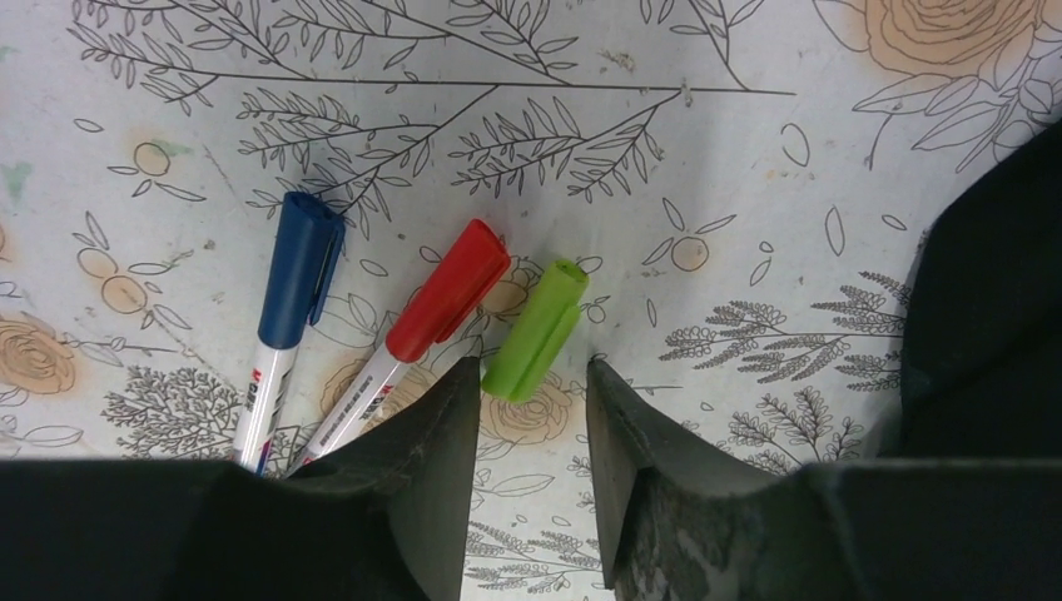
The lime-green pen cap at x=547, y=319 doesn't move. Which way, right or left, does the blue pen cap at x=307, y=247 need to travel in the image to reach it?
right
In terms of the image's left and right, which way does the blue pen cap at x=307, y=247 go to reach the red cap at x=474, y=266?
right
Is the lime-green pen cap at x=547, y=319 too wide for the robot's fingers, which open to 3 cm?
no
